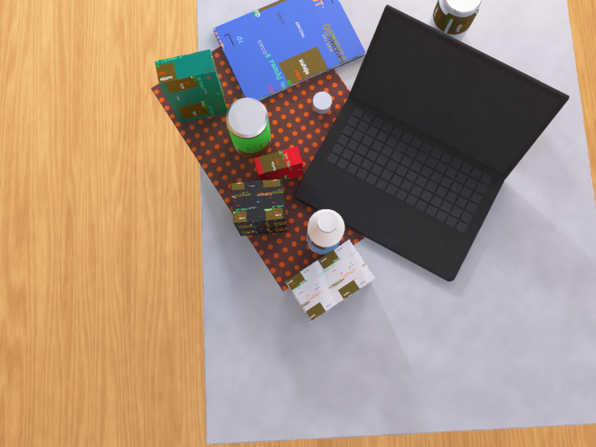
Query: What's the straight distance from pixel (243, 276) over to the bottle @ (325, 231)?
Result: Around 21.2 centimetres, point to point.
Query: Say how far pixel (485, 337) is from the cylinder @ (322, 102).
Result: About 48.2 centimetres, straight-line.
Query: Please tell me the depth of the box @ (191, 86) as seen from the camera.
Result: The depth is 94.5 centimetres.
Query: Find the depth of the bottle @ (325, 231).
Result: Roughly 88.7 centimetres from the viewpoint.
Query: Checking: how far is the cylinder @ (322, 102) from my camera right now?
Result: Approximately 106.7 centimetres.
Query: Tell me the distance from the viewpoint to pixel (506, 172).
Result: 104.2 centimetres.
